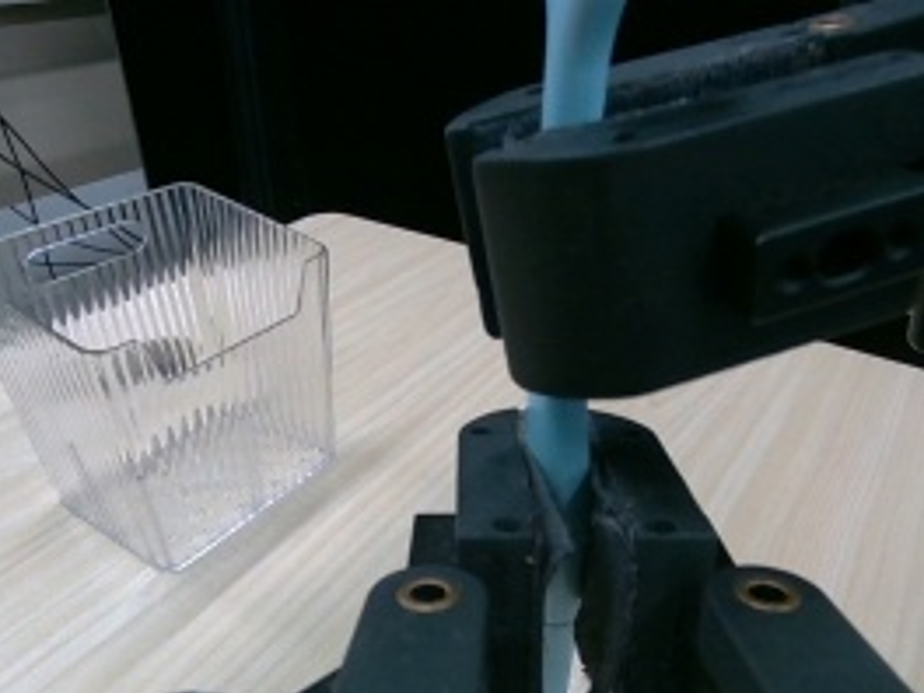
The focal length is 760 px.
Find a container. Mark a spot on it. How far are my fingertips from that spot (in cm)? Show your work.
Where the fingertips would meet: pixel (554, 470), depth ≈ 11.4 cm
Container: pixel (148, 302), depth ≈ 34.1 cm
Ahead = object depth − fingertip depth = 34.1 − 11.4 = 22.7 cm
Right of the fingertips ≈ -16.3 cm
Down from the fingertips ≈ -6.0 cm
Total distance = √(ahead² + right² + down²) = √(22.7² + (-16.3)² + (-6.0)²) = 28.6 cm
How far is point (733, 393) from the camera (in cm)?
42.1
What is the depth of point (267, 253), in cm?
32.4
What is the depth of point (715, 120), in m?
0.055
